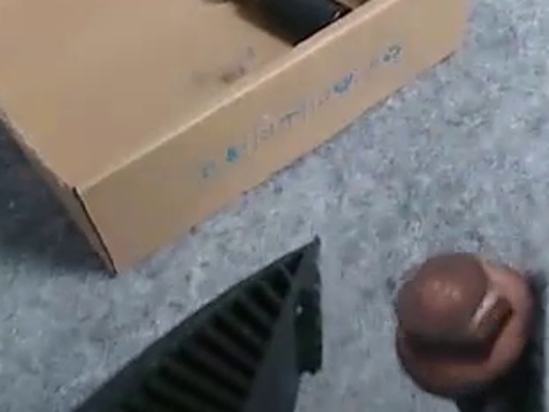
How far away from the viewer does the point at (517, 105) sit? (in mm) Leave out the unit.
272

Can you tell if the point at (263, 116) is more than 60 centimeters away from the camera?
No

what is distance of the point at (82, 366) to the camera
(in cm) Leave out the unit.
24.3

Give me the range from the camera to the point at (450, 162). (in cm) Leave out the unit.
26.4

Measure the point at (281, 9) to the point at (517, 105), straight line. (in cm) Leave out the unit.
9.1

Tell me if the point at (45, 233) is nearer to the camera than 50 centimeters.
Yes

